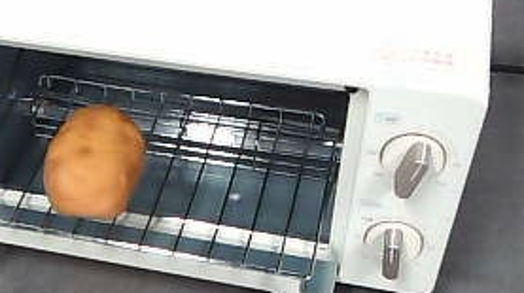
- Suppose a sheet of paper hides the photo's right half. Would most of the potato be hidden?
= no
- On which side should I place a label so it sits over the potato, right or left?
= left
